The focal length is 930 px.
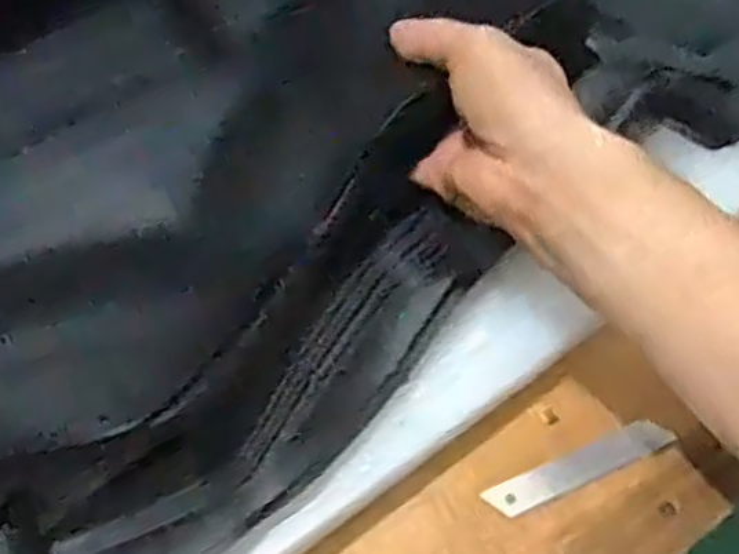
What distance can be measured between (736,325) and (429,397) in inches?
5.72

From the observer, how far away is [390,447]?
0.43 metres

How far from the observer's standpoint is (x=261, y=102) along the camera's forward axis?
0.47 metres

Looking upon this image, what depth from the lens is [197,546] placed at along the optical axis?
0.41 meters

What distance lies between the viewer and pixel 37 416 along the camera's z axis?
1.301ft

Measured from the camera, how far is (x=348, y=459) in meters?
0.43

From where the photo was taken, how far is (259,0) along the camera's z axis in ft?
1.63

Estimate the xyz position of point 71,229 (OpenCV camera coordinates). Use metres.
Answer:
(-0.143, -0.023, 0.447)

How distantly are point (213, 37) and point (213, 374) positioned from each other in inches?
7.19

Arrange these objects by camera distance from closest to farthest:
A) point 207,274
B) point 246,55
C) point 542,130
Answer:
point 542,130 < point 207,274 < point 246,55

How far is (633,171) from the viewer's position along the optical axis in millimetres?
379

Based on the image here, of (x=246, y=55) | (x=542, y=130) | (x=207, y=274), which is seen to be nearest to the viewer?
(x=542, y=130)

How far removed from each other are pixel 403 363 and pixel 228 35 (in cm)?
19.5

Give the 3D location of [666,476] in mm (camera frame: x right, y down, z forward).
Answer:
(137, 92, 431)

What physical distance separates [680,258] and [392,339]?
139 mm

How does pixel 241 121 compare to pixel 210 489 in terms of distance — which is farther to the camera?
pixel 241 121

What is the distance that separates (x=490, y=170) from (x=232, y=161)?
13.2cm

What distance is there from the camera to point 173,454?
1.331 feet

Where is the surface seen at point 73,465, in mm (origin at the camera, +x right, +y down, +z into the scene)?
(-123, 79, 390)

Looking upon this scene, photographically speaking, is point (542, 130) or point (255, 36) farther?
point (255, 36)

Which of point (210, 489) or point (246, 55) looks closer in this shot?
point (210, 489)

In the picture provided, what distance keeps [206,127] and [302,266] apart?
0.09m

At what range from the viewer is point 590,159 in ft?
1.26
